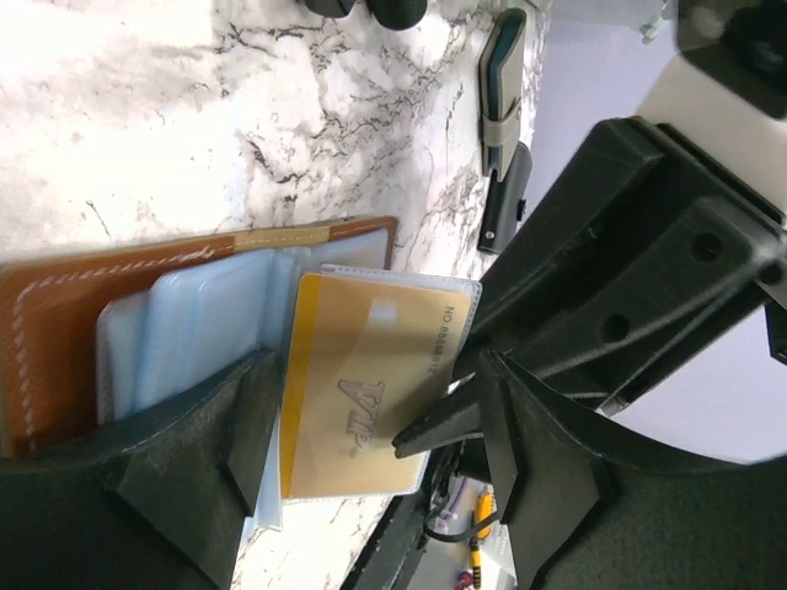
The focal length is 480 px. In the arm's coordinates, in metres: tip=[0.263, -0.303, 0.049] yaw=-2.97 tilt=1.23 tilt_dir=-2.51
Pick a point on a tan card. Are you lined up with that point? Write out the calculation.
Tan card: at (375, 344)
Going straight down, the gripper lands at: (372, 361)
Gap right in the picture ≈ 0.002 m
Gap up in the picture ≈ 0.005 m
Picture right, in the arm's axes = (cos(yaw), sin(yaw)) = (cos(-2.97), sin(-2.97)) = (-0.985, -0.171)
Picture up, in the arm's axes = (-sin(yaw), cos(yaw)) = (0.171, -0.985)
Move = gap right · picture right + gap up · picture up = 0.002 · (-0.985, -0.171) + 0.005 · (0.171, -0.985) = (-0.001, -0.005) m
Goal = tip + move = (0.263, -0.303) + (-0.001, -0.005) = (0.262, -0.308) m
Length of the move = √((-0.001)² + (-0.005)²) = 0.005 m
Lined up (within 0.02 m)? 0.005 < 0.02, so yes
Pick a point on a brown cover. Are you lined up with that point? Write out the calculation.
Brown cover: at (53, 298)
Going straight down, the gripper lands at: (372, 361)
Gap right in the picture ≈ -0.067 m
Gap up in the picture ≈ 0.045 m
Picture right, in the arm's axes = (cos(yaw), sin(yaw)) = (cos(-2.97), sin(-2.97)) = (-0.985, -0.171)
Picture up, in the arm's axes = (-sin(yaw), cos(yaw)) = (0.171, -0.985)
Move = gap right · picture right + gap up · picture up = -0.067 · (-0.985, -0.171) + 0.045 · (0.171, -0.985) = (0.074, -0.033) m
Goal = tip + move = (0.263, -0.303) + (0.074, -0.033) = (0.337, -0.336) m
Length of the move = √(0.074² + (-0.033)²) = 0.081 m
Lined up (within 0.02 m)? 0.081 ≥ 0.02, so no
